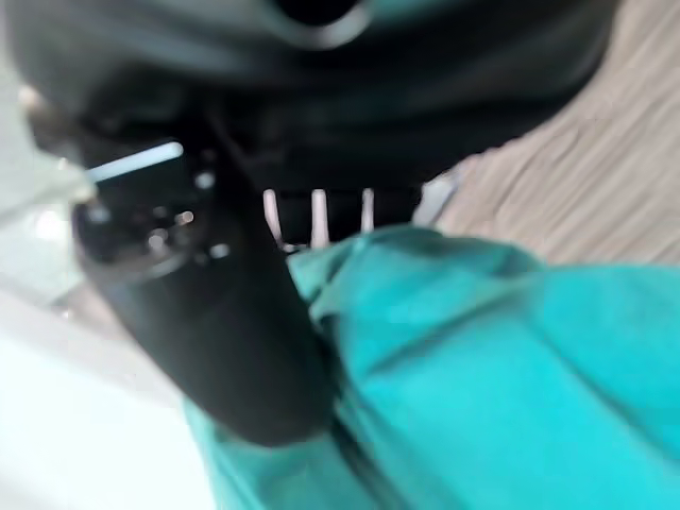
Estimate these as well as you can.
What's the depth of the point at 481,282 in this frame?
1: 6 centimeters 2: 15 centimeters 3: 3 centimeters 4: 9 centimeters
Answer: 4: 9 centimeters
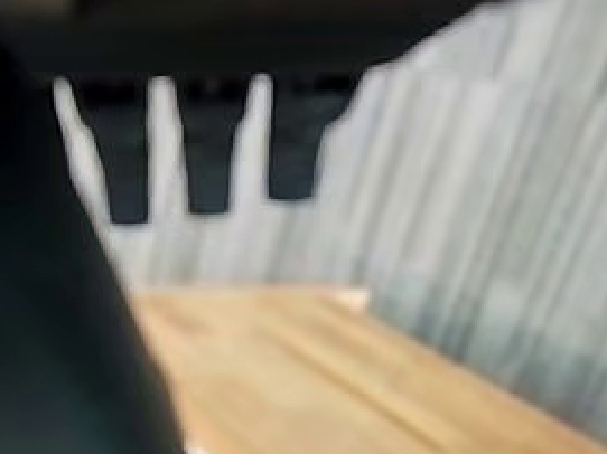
What's the depth of the point at 484,213 in this frame?
1: 191 centimeters 2: 74 centimeters 3: 119 centimeters 4: 306 centimeters
Answer: 2: 74 centimeters
